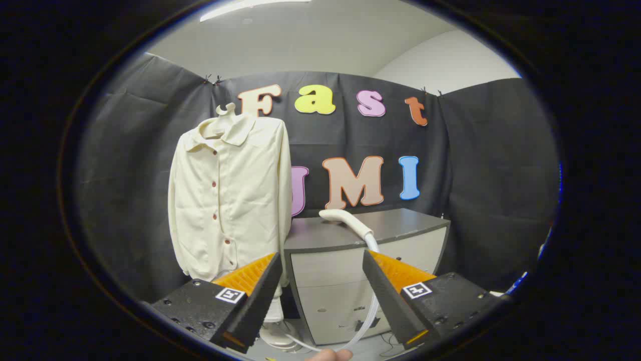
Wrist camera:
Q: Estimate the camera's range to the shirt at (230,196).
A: I'd estimate 34.6 cm.
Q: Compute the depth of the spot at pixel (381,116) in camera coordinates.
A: Close to 83.2 cm.
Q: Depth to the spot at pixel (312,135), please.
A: Depth: 77.5 cm.
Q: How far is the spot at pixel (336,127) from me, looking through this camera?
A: About 79.2 cm from the camera.
